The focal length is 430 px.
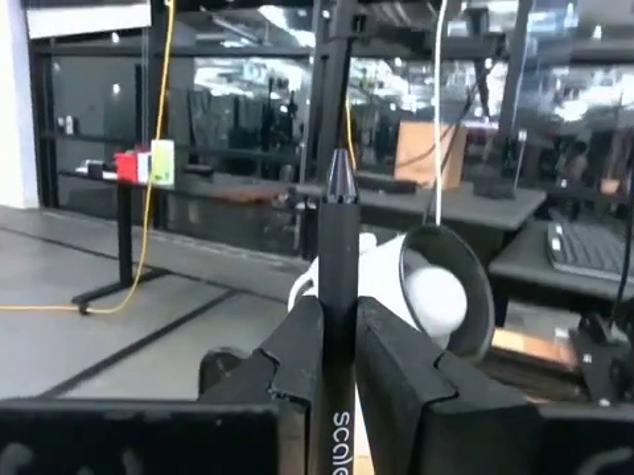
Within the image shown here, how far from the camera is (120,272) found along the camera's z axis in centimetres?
265.4

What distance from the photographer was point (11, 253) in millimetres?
2995

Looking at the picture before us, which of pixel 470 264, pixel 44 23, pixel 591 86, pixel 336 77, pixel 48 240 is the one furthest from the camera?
pixel 44 23

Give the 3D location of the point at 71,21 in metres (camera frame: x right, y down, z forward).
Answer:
(-2.196, -1.936, 3.723)

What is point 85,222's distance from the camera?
3.888 m

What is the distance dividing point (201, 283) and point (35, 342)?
1084 millimetres

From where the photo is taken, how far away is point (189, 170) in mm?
2524

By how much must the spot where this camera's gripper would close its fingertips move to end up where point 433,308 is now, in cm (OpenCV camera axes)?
(8.7, 3.6, 23.2)

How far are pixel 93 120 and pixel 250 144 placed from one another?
5.163 ft

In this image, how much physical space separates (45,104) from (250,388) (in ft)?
15.934

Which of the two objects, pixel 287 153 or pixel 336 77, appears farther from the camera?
pixel 287 153

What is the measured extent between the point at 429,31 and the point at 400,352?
3.483ft

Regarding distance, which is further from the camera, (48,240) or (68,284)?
(48,240)

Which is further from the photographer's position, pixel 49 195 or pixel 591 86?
pixel 49 195

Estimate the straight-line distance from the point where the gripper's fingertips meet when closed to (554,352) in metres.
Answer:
0.552

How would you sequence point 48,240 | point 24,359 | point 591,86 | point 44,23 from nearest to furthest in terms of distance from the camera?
1. point 24,359
2. point 591,86
3. point 48,240
4. point 44,23

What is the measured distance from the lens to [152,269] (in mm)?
3000

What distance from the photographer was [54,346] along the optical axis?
6.250 feet

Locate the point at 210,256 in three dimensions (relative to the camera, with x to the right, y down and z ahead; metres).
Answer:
(-0.855, 0.154, 3.399)

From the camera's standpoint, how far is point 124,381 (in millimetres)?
1710

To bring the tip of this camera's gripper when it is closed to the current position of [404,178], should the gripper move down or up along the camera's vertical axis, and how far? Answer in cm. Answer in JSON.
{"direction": "up", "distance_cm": 16.6}

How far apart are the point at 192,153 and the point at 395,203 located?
3.157 m

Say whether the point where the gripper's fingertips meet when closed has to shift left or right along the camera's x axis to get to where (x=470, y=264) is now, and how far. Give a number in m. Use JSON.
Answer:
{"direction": "right", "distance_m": 0.125}

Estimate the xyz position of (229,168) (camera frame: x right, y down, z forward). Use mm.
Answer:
(-754, -593, 3639)

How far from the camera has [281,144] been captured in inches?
137.64

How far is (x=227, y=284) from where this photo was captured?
286.9 cm

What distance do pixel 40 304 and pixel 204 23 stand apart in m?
2.563
